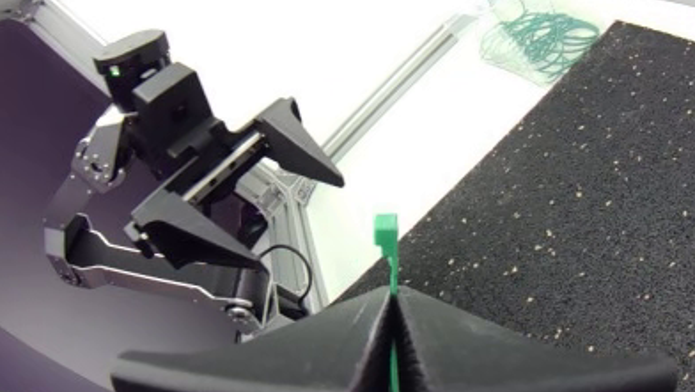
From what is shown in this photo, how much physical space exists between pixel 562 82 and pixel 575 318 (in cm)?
31.4

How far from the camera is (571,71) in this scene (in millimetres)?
453

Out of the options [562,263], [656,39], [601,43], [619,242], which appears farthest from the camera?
[601,43]

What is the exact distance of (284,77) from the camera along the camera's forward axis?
78.2cm

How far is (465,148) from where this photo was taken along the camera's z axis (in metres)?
0.556

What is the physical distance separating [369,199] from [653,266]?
46.9 centimetres

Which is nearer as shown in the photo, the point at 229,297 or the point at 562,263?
the point at 562,263

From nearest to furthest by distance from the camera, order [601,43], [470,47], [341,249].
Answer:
[601,43] < [341,249] < [470,47]

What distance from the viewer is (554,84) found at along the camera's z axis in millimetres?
472

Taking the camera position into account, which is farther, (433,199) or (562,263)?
(433,199)

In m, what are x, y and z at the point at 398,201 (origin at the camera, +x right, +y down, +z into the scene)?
(0.077, 0.008, 0.610)

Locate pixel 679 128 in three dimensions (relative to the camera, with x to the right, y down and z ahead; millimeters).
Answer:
(321, -66, 291)

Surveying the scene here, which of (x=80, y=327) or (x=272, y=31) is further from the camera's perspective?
(x=80, y=327)

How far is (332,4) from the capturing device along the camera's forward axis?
72.8 centimetres

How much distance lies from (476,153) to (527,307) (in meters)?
0.256

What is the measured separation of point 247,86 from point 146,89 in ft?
1.839

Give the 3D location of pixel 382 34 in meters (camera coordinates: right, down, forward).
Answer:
(0.065, -0.329, 0.775)

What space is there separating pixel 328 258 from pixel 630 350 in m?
0.495

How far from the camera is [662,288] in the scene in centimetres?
24.2

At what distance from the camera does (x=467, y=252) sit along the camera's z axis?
43.2 centimetres

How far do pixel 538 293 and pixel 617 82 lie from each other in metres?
0.271

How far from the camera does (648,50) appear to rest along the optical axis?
0.365 meters

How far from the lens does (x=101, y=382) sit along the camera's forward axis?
115.1cm
